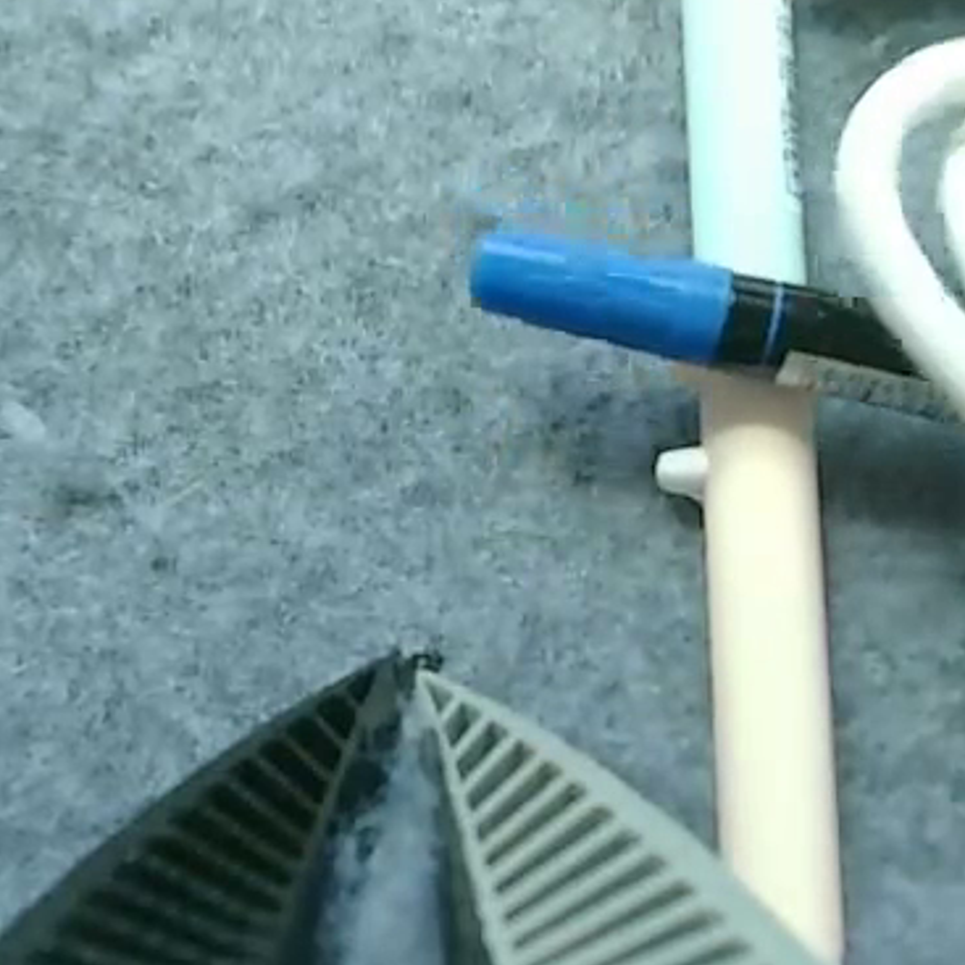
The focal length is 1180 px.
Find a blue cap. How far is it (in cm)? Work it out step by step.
Location: (663, 308)
Opposite edges: (473, 273), (724, 317)
Apparent span = √((724 - 473)² + (317 - 273)²) = 255 px
Actual span ≈ 2.6 cm
Distance = focal length × actual span / apparent span = 1180 × 2.6 / 255 = 12.0 cm
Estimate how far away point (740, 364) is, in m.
0.124
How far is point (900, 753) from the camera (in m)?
0.130
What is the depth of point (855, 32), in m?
0.140
